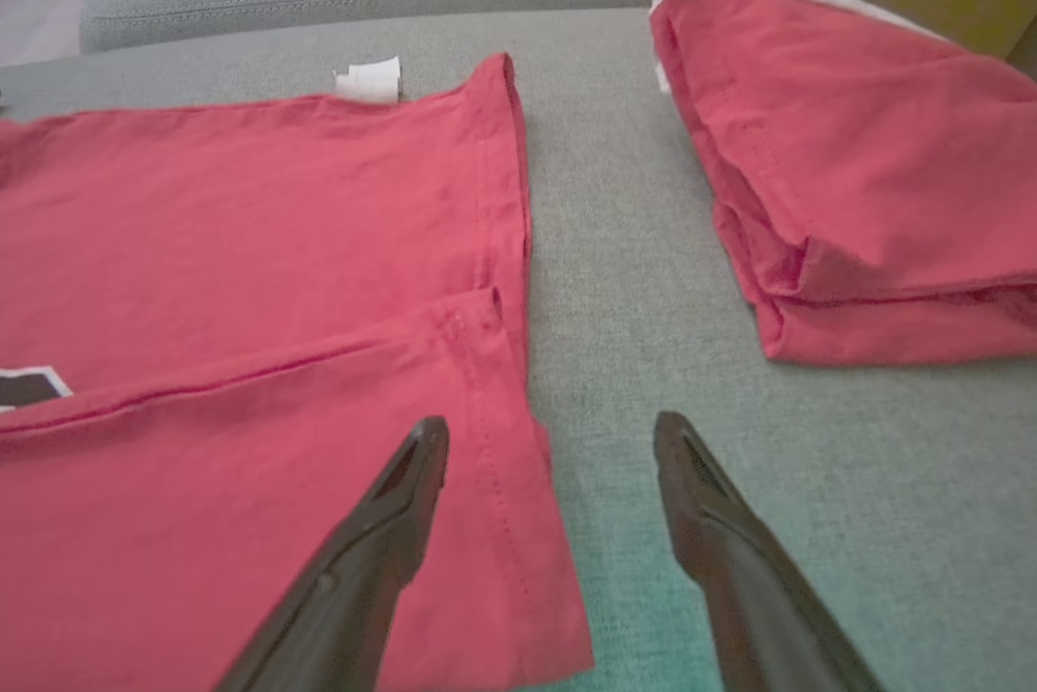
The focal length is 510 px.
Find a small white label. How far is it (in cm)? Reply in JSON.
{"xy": [368, 82], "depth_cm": 23.7}
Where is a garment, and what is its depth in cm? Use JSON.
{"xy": [191, 235], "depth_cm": 17.9}
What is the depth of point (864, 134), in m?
0.162
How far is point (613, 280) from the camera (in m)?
0.174
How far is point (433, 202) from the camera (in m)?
0.186
